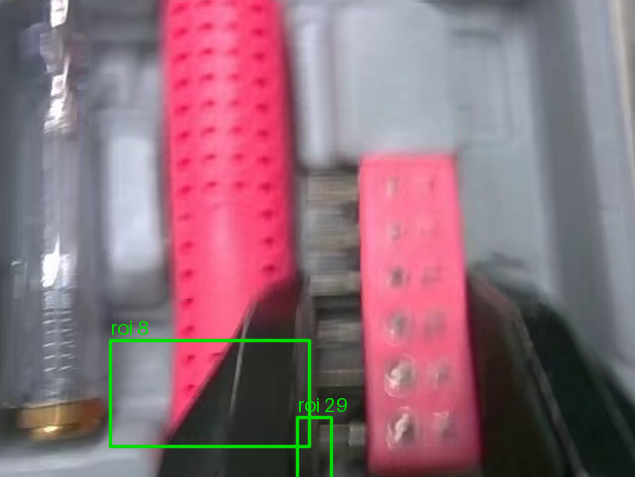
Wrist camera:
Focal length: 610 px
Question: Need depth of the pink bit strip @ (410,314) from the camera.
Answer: approximately 9.0 centimetres

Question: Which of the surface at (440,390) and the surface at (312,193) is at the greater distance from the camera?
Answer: the surface at (312,193)

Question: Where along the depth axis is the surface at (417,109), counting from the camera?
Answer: approximately 10.6 centimetres

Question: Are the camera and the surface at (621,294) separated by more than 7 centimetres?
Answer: yes

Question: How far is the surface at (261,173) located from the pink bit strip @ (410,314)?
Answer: approximately 3.3 centimetres

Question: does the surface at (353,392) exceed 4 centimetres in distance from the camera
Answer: yes

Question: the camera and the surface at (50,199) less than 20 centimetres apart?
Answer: yes

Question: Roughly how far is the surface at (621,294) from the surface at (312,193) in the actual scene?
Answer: approximately 5.5 centimetres

